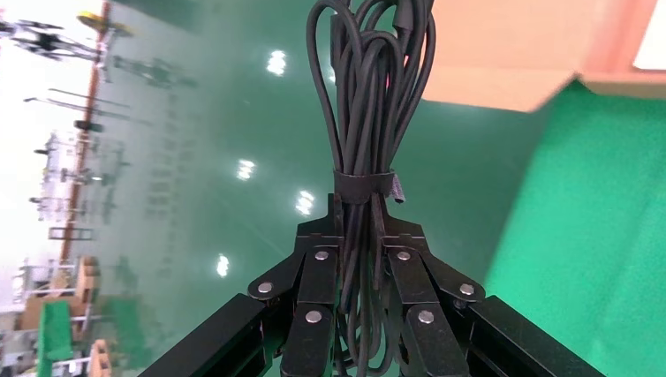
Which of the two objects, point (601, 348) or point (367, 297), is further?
point (601, 348)

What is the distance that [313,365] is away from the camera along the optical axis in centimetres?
8.0

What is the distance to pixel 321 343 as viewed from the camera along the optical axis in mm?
86

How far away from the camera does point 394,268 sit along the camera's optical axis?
0.115 meters

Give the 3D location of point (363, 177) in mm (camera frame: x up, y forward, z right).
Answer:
(4, 148, 12)

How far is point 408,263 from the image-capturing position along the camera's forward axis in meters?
0.118

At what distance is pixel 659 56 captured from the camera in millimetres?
309

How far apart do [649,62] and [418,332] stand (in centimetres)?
35.6

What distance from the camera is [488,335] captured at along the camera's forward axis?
9.5 cm

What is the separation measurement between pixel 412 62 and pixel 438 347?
10.2 cm

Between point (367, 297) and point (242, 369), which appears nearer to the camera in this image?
point (242, 369)

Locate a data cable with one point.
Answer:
(368,97)

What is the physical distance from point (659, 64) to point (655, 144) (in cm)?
6.4

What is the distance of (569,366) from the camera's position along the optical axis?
0.080 m

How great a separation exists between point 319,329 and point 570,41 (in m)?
0.389

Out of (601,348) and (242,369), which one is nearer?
(242,369)

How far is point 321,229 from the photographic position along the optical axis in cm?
14.4

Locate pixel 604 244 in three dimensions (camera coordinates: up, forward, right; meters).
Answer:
(-0.048, 0.325, 0.234)
